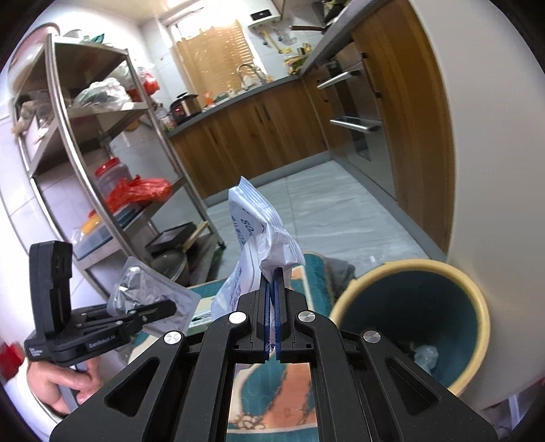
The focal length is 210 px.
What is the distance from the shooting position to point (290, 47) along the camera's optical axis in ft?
4.97

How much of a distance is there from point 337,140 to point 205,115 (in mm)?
1045

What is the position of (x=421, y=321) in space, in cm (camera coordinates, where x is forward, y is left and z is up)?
(32.3, -31.0, -20.2)

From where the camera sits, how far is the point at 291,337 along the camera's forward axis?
7.2 centimetres

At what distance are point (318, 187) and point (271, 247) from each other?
1294 millimetres

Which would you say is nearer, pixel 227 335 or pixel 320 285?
pixel 227 335

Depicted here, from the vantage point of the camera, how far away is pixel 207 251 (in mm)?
971

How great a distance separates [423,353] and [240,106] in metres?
1.77

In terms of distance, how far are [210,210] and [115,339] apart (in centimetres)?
176.2

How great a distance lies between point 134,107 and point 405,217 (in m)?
1.18

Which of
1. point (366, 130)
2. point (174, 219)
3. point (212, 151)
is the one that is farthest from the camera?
point (212, 151)

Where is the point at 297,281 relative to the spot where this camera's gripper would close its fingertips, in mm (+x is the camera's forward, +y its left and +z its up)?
(297, -50, -80)

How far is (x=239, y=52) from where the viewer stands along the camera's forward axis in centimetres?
162.2

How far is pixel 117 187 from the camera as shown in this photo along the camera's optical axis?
0.61m

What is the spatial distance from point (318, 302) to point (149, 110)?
1.05 m

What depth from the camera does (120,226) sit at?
0.48 meters

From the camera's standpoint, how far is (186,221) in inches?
58.02

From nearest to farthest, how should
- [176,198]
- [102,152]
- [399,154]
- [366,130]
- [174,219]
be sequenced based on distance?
[399,154] → [366,130] → [102,152] → [174,219] → [176,198]

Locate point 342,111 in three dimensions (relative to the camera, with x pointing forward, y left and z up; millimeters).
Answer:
(883, -343, 563)

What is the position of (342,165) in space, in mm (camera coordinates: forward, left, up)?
(1458, -513, 442)

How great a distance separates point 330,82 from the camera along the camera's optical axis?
0.72m

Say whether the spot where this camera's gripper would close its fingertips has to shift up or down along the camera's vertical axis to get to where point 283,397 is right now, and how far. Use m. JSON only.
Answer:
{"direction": "down", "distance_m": 0.218}

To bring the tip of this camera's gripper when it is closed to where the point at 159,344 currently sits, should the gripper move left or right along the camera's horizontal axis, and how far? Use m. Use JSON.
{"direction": "left", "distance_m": 0.043}

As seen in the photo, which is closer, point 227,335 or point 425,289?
point 227,335

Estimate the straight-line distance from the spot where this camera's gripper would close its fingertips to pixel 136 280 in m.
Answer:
0.15

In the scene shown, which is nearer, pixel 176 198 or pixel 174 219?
pixel 174 219

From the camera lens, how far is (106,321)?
0.404 ft
